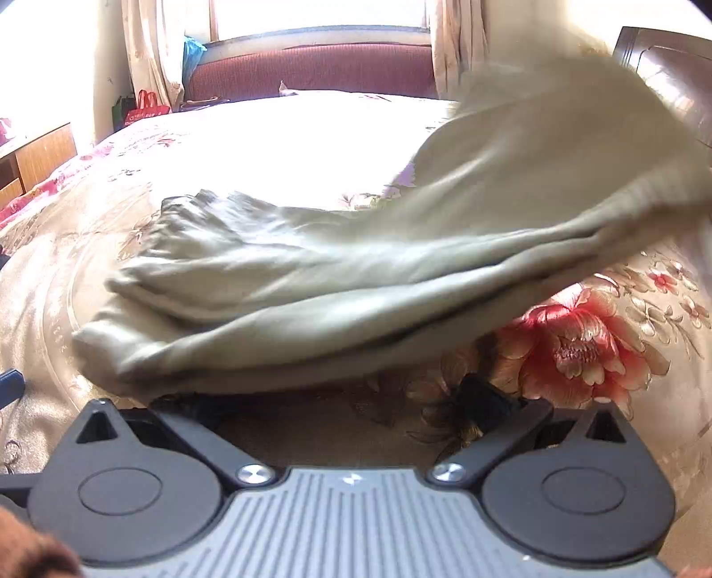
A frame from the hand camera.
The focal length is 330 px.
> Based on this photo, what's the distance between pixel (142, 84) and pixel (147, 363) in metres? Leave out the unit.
2.60
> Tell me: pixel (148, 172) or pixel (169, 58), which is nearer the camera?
pixel (148, 172)
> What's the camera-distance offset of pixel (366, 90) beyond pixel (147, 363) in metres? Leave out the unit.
1.65
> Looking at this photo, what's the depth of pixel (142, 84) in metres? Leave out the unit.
1.59
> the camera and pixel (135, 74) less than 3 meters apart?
yep
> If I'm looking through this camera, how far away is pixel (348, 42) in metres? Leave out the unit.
1.65
